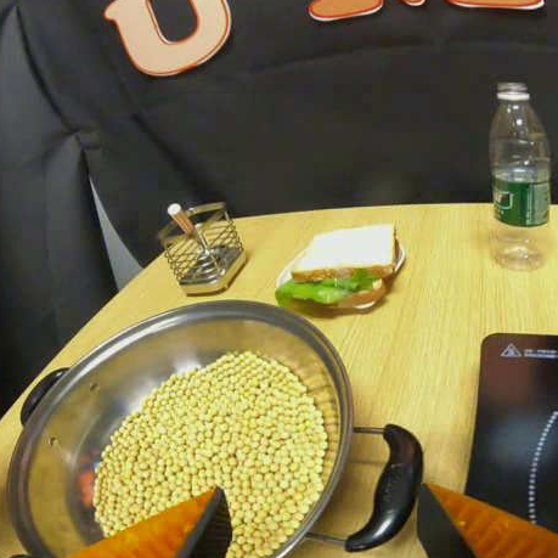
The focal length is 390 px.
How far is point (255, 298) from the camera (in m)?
0.457
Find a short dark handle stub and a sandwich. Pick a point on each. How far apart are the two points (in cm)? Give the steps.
Short dark handle stub: at (396, 489), depth ≈ 16.9 cm
Sandwich: at (343, 270), depth ≈ 37.6 cm
Gap in the image plane ≈ 15.2 cm
Depth gap = 37.6 - 16.9 = 20.7 cm
Straight-line distance = √(gap in the image plane² + depth gap²) = √(15.2² + 20.7²) = 25.7 cm
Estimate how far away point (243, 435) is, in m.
0.266
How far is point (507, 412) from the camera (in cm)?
20.3
